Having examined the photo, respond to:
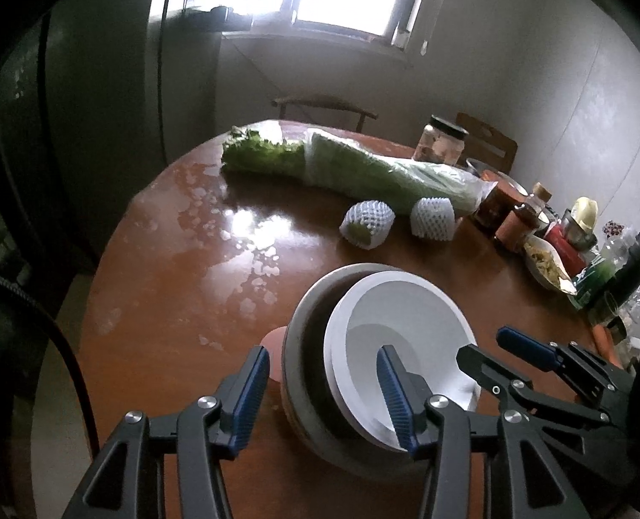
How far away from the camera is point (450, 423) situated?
0.197ft

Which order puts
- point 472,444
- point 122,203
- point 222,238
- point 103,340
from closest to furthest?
point 472,444 → point 103,340 → point 222,238 → point 122,203

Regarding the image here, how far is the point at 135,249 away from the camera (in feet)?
0.81

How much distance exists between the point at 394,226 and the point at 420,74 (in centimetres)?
117.1

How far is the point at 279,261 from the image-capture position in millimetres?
276

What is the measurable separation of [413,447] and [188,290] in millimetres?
231

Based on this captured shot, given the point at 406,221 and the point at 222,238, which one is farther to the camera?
the point at 406,221

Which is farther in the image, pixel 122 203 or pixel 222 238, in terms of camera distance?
pixel 122 203

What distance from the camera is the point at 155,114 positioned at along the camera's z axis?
56.6cm

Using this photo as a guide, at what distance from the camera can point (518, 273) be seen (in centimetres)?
37.3

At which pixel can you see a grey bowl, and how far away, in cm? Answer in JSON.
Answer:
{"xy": [307, 327], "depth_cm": 13.7}

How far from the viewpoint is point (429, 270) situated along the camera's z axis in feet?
1.04

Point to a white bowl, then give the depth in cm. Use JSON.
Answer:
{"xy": [405, 310], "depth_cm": 17.2}

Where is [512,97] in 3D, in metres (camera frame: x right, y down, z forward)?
(1.082, -0.977, 0.973)

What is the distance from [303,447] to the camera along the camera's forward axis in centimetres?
15.6

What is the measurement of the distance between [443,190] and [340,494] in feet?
1.27

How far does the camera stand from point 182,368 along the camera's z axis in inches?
6.97

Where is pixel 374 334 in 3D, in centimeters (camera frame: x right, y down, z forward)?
(3.8, 5.2, 17.4)

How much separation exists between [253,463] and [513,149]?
5.192ft
